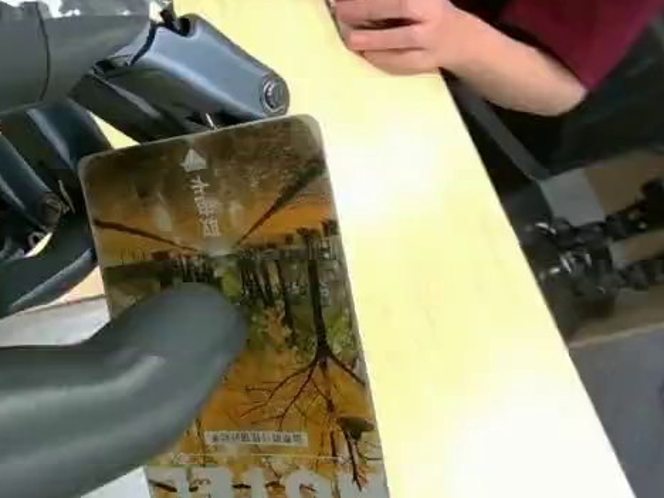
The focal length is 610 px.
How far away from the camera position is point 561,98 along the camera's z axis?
0.65 m

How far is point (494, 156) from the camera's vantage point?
0.81 metres

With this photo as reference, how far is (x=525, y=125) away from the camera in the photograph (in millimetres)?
815

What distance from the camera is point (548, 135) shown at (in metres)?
0.82
